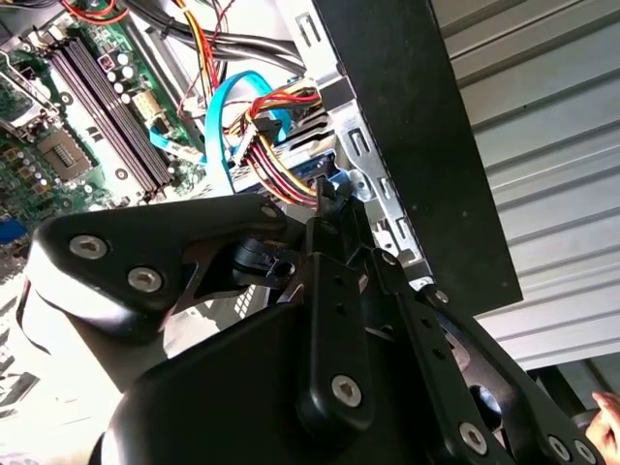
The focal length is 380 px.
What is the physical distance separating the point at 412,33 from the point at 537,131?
232 millimetres

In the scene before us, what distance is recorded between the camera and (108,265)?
0.07 m

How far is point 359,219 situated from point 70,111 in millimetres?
309

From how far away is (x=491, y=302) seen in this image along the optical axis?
0.19 meters

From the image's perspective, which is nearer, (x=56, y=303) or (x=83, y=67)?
(x=56, y=303)

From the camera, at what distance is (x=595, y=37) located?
27.4cm

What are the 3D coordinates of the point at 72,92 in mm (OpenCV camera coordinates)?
(-196, -114, 315)

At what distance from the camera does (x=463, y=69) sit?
0.29 metres

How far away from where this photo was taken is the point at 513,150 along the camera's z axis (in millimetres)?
321

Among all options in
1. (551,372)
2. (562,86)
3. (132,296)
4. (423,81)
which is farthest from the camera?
(551,372)

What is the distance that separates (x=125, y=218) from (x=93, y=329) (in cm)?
2.5

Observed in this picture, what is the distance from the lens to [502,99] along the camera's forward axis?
30.2 cm

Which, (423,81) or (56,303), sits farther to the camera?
(423,81)

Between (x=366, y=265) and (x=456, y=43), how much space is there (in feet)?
0.79

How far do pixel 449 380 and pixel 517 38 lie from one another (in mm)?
293

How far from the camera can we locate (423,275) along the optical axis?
0.624ft

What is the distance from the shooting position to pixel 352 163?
18.0 centimetres

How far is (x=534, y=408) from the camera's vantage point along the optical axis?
3.41 inches

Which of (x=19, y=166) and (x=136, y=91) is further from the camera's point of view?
(x=19, y=166)

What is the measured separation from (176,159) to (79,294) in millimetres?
292

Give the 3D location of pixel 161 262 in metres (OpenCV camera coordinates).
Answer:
(-0.031, 0.007, 0.079)

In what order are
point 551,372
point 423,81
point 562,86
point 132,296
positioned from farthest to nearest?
point 551,372 > point 562,86 > point 423,81 > point 132,296

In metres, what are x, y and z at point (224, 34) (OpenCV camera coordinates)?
(-0.055, -0.129, 0.251)
